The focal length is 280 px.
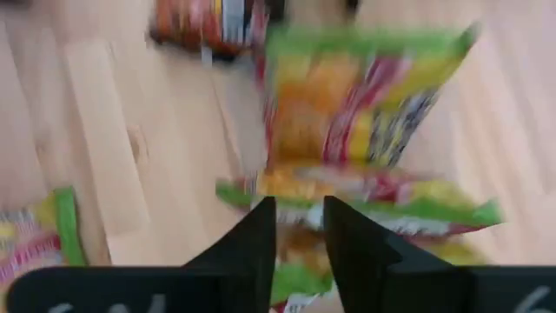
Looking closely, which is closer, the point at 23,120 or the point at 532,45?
the point at 532,45

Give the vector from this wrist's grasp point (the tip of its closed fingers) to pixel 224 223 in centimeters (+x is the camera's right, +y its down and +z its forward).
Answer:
(-5.7, 4.0, 14.4)

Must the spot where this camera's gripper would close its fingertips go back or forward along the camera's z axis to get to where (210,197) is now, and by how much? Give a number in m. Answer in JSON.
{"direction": "forward", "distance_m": 0.146}

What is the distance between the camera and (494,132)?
0.245 m

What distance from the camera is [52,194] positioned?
0.251 meters

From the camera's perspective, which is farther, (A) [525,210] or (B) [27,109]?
(B) [27,109]

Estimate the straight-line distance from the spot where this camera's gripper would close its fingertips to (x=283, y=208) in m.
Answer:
0.065

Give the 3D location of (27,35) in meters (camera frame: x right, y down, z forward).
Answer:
(-0.243, -0.121, 0.273)

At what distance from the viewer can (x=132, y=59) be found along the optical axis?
0.871 feet

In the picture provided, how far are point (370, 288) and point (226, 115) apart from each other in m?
0.215

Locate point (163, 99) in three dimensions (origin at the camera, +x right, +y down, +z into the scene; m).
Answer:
(-0.105, -0.055, 0.262)

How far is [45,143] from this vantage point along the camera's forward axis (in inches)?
10.47

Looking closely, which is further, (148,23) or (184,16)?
(148,23)

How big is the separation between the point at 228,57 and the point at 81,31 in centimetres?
15.3

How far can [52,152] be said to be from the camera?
0.870ft

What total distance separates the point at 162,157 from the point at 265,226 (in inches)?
8.21

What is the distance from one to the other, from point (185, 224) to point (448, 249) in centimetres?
23.2

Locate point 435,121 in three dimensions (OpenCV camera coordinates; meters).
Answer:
(0.141, -0.033, 0.248)

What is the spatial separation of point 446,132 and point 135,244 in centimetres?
29.6

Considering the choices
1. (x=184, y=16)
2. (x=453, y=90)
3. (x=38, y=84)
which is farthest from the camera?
(x=38, y=84)

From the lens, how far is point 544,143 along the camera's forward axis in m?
0.242

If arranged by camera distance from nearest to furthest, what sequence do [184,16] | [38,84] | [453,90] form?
[184,16] → [453,90] → [38,84]

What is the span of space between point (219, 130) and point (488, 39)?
0.255m

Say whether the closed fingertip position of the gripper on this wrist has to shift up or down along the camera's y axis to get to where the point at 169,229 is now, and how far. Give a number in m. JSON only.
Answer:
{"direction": "down", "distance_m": 0.045}

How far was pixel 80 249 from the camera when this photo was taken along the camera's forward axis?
25.7 centimetres

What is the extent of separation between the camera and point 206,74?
0.261 meters

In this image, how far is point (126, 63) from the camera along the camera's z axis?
26.6cm
